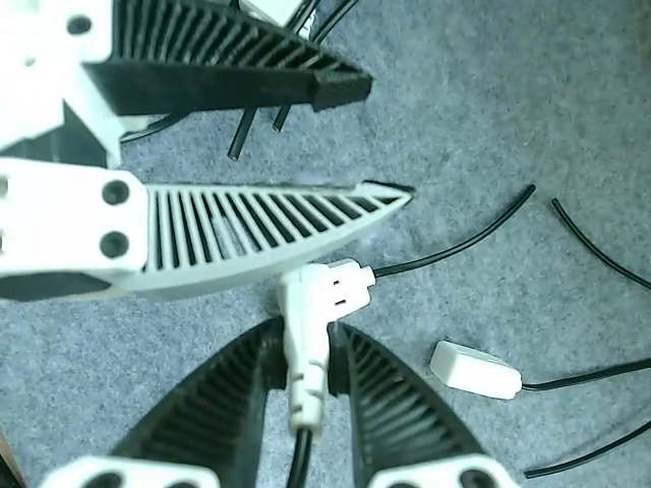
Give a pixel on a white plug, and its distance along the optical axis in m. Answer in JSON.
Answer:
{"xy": [323, 290], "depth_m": 0.126}

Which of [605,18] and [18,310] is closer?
[18,310]

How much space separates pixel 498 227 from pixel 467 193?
0.107ft

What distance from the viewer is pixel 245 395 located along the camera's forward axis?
0.320 ft

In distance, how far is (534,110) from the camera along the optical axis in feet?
1.051

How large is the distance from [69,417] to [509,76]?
1.128ft

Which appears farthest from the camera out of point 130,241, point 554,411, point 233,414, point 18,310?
point 554,411

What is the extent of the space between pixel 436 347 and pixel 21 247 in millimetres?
248

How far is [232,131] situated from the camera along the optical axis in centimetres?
27.2

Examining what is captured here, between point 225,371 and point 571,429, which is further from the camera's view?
point 571,429

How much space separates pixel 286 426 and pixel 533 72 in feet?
0.943

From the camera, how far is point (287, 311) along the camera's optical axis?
0.121 meters

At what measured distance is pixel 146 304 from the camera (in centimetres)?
26.1

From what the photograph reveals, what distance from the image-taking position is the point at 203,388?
0.320ft

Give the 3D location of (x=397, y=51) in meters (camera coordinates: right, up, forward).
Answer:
(0.038, 0.125, 0.296)

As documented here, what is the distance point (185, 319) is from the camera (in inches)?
10.47

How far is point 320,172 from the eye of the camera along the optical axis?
28.4 centimetres

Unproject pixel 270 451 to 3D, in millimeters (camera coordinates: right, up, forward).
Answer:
(-41, -125, 277)
